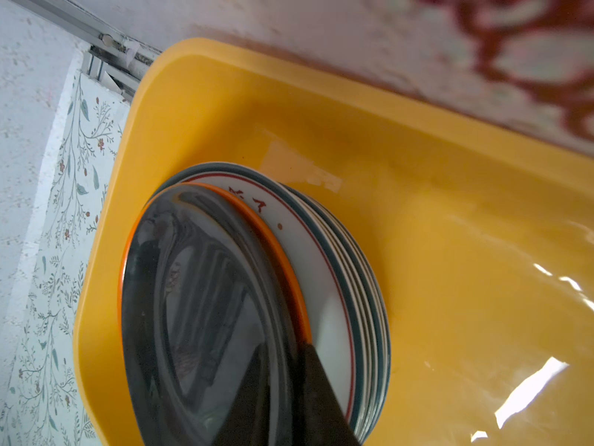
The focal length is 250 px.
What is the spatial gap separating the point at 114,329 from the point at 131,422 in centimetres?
6.3

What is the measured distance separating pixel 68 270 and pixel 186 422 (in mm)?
348

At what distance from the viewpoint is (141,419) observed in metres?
0.14

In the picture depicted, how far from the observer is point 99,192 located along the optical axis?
0.30 metres

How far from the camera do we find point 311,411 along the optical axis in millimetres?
65

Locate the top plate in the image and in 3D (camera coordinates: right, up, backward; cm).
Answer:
(202, 301), at (-4.5, -3.5, -11.7)

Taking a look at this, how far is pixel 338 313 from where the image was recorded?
11.0cm

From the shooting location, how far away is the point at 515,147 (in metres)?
0.07

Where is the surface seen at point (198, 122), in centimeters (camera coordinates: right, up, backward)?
(-6.5, 6.2, -16.0)

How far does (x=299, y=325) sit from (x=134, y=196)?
14.0cm

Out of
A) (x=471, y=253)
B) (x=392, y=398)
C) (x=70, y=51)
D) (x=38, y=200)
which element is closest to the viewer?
(x=471, y=253)

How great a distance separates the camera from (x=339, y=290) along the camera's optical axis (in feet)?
0.37

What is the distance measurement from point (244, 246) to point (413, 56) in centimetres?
8.0

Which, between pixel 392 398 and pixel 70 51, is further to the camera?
pixel 70 51

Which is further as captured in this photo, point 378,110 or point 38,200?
point 38,200

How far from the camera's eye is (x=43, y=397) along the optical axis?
1.263 ft

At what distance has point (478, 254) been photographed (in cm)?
12.8

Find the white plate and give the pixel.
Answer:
(320, 278)

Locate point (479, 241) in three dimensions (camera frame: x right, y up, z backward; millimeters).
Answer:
(90, -9, -127)
